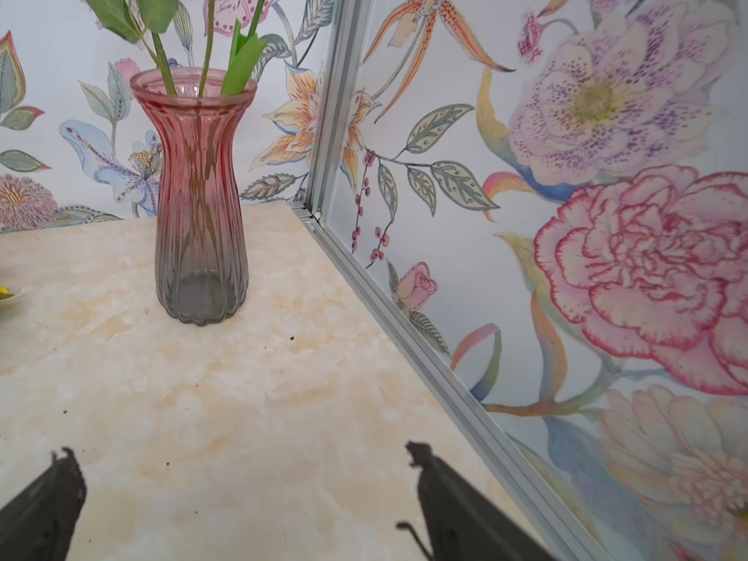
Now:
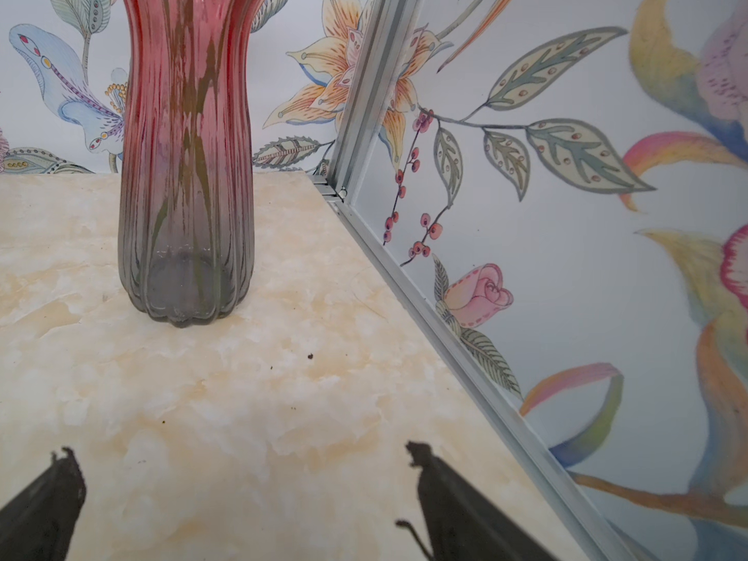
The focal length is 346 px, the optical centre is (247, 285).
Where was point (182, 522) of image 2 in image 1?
[215, 438]
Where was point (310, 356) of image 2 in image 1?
[292, 338]
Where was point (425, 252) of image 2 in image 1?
[380, 257]
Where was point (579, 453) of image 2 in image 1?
[485, 389]
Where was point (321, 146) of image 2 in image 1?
[297, 178]
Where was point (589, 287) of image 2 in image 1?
[476, 273]
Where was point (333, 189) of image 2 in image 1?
[310, 211]
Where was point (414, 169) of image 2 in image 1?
[366, 194]
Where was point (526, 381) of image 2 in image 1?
[452, 344]
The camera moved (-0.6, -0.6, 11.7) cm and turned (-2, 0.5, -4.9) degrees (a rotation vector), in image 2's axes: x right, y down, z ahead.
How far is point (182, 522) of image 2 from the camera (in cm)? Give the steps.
Same point in image 1: (215, 438)
Lens distortion: small, but non-square pixels can throw off triangulation
Depth ≈ 17.4 cm
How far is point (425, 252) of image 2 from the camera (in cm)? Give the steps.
Same point in image 1: (380, 257)
Lens distortion: small
Corrected for the turn = (380, 257) rotated by (2, -0.5, 4.9) degrees = (379, 256)
Parallax in x = 379 - 425 = -46 px
Pixels from centre = 379 - 247 = 132 px
Depth = (focal length × move right - pixels from centre × move ahead) / parallax = (346 × (-0.6) - 132 × 11.7) / (-46) = (-207.6 - 1544.4) / (-46) = -1752 / (-46) = 38.1 cm
